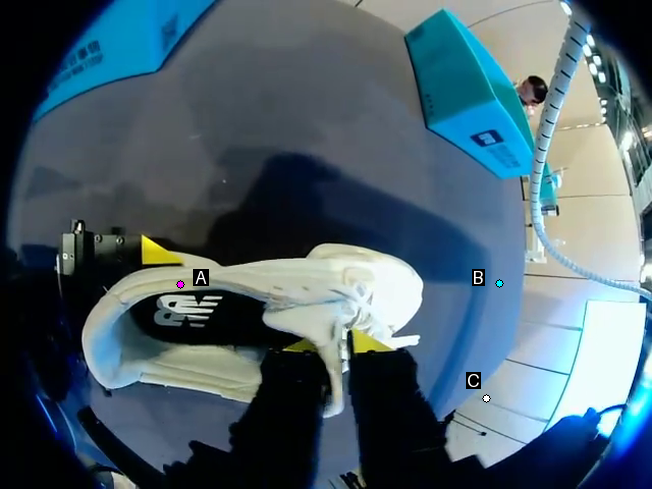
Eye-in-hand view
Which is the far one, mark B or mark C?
mark C

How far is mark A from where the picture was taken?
0.110 metres

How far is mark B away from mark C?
1.949 metres

